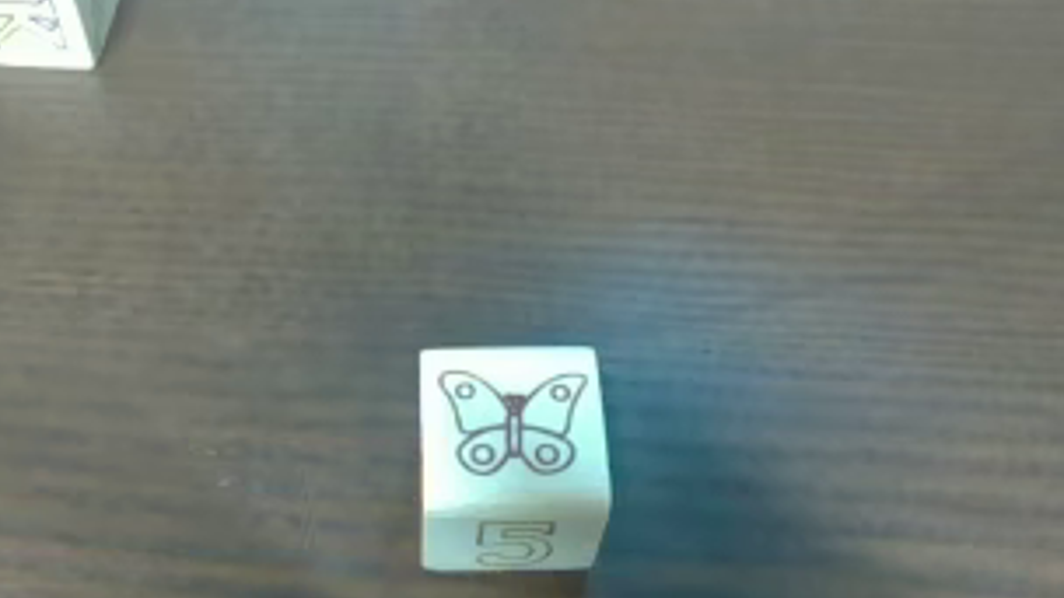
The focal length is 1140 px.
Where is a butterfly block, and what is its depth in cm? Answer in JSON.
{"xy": [509, 400], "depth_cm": 18.6}
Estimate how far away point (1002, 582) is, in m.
0.203
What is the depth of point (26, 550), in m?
0.207
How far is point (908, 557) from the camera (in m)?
0.206
